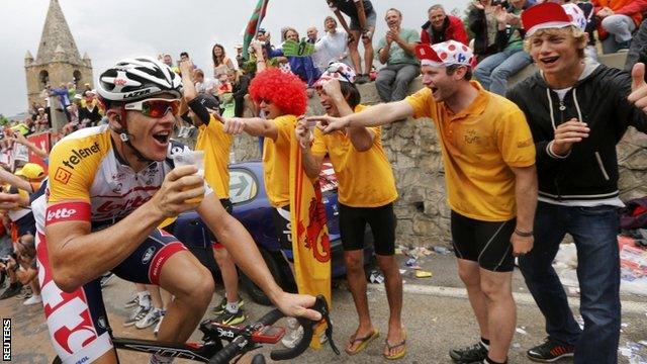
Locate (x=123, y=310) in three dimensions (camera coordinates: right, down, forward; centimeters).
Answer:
(-245, 158, 490)

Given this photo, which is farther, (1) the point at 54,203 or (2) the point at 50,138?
(2) the point at 50,138

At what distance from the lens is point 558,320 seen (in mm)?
2955

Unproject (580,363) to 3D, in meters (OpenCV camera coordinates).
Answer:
(1.54, 1.09, 2.39)

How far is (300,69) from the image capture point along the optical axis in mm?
8352

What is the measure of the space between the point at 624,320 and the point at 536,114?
226 centimetres

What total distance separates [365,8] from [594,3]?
140 inches

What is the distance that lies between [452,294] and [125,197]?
344cm

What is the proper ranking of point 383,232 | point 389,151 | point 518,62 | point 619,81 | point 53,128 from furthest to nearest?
point 53,128 → point 389,151 → point 518,62 → point 383,232 → point 619,81

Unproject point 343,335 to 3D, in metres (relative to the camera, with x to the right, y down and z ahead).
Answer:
(0.18, 1.41, 3.68)

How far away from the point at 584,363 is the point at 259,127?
2.67 metres

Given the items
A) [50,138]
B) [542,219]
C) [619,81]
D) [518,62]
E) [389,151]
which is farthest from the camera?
[50,138]

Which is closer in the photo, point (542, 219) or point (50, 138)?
point (542, 219)

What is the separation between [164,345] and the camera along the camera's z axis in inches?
84.7

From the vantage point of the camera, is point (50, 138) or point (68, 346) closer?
point (68, 346)

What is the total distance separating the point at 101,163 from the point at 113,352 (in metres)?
1.03

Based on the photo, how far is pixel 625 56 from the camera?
15.4ft

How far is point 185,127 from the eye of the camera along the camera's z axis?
35.2 feet

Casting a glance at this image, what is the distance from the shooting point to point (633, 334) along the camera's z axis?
3.26 m

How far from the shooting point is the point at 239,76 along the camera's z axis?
8.80 m

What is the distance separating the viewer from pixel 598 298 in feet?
7.60

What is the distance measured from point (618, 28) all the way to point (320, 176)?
4.18 m

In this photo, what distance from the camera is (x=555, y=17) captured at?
2.27m
